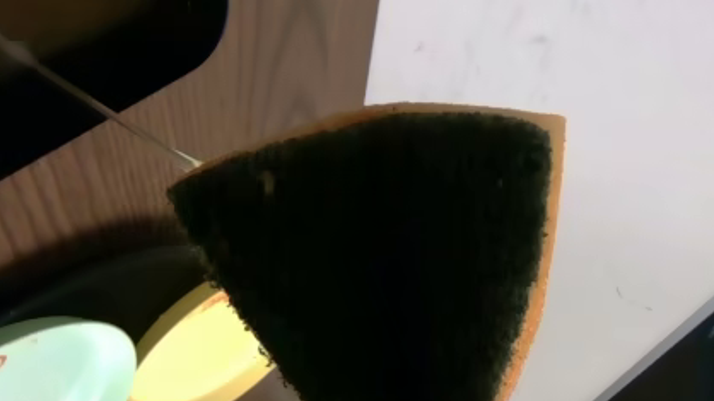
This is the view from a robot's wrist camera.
For this photo, is the point at [644, 239] or the point at [421, 156] closer to the camera? Tell me briefly. Answer: Should be the point at [421, 156].
For this photo, is the point at [2, 232] or the point at [665, 297] closer to the camera? Tell me briefly. Answer: Should be the point at [2, 232].
For this photo, is the point at [588, 350] or the point at [672, 260] closer to the camera? Tell me briefly. Answer: Should be the point at [672, 260].
How far does the camera sit from the point at [489, 82]? Answer in a sentence. Answer: It's 42.4 cm away.
Measure how far the point at [421, 156] and the point at [2, 232] are from each other. Tell me briefly. Answer: Around 26.9 cm, point to point.
